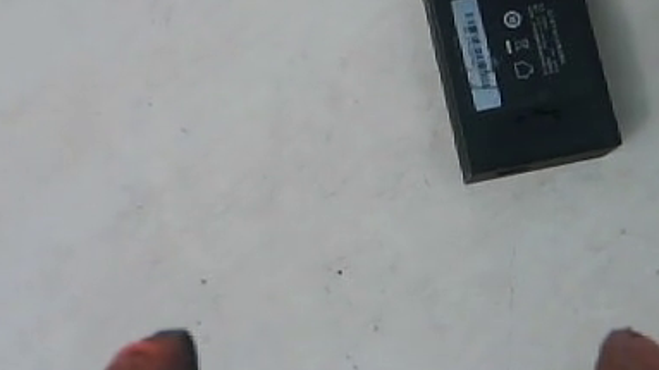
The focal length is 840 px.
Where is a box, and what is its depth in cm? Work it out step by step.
Position in the image: (518, 49)
Endpoints: (439, 68), (592, 34)
Span in pixels = √((592 - 439)² + (68 - 34)²) = 157 px
Real span ≈ 5.4 cm
Distance from the camera = focal length · real span / span in pixels = 840 · 5.4 / 157 = 28.9 cm
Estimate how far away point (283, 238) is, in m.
0.30
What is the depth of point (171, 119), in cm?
30.6
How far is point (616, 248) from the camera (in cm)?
30.0
